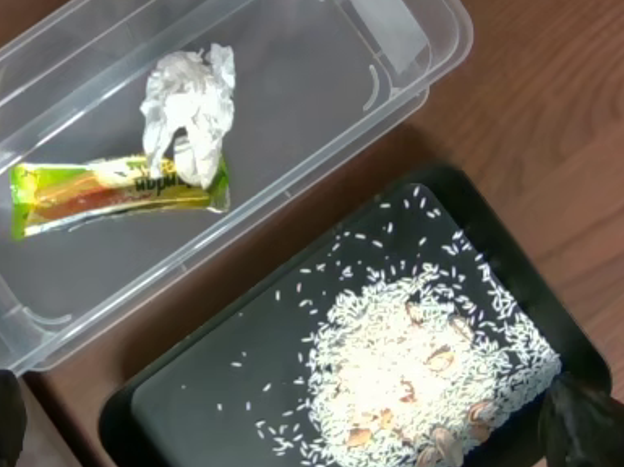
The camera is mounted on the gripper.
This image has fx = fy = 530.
Give the along-axis distance from the fingertip plane to the black tray located at <200, 440>.
7.3 inches
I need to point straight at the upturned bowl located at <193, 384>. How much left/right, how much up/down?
Not in frame
